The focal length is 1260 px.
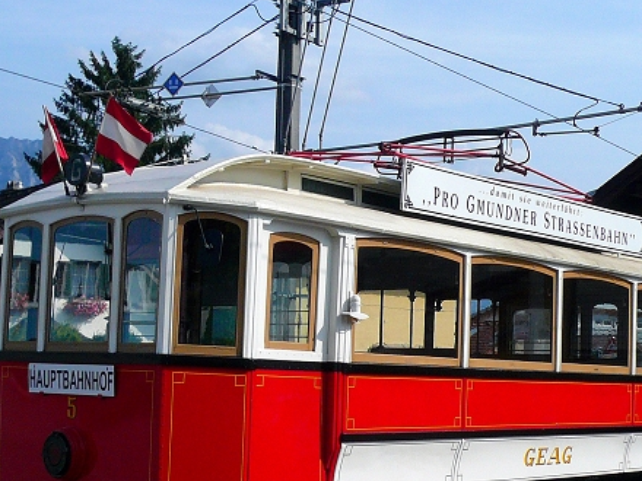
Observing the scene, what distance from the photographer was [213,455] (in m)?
7.91

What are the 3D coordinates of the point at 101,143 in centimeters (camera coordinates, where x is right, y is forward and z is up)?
(-159, 923, 70)

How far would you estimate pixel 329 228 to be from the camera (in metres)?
8.66

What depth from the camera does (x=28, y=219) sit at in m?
9.05

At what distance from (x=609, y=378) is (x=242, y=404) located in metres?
4.61

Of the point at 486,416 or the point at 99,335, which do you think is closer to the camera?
the point at 99,335

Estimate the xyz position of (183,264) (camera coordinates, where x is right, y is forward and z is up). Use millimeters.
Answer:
(-877, 8062, -155)

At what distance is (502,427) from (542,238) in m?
1.98

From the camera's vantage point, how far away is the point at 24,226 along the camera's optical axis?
910 centimetres

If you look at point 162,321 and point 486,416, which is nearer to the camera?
point 162,321

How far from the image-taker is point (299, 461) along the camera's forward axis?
27.4 ft

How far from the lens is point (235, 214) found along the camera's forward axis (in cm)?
818

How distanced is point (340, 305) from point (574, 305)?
3.07 metres

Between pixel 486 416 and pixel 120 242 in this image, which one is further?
pixel 486 416

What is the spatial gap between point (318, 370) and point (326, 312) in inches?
16.0

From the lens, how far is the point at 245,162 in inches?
349

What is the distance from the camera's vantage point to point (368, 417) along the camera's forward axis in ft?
28.9

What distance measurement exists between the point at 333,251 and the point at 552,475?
344 cm

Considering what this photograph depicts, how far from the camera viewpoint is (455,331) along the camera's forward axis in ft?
31.4

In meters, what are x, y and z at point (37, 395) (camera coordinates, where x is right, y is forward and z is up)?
(-1.91, 8.55, -1.05)

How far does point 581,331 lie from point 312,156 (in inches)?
113
